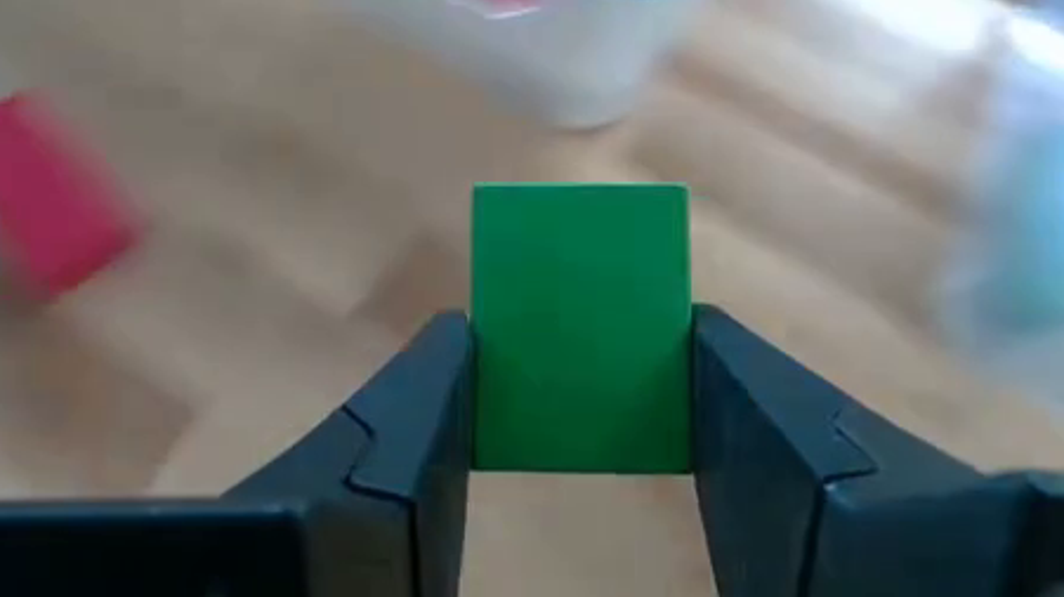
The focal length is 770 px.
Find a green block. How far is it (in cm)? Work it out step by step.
Position in the image: (581, 244)
Edge pixels: (581, 185), (581, 470)
Apparent size = 470 - 185 = 285 px
Physical size ~ 3.7 cm
Distance from the camera = focal length * physical size / apparent size = 770 * 3.7 / 285 = 10.0 cm
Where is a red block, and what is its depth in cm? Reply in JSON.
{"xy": [46, 201], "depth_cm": 23.0}
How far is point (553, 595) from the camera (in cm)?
20.8
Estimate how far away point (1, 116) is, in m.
0.241
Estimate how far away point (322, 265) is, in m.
0.244
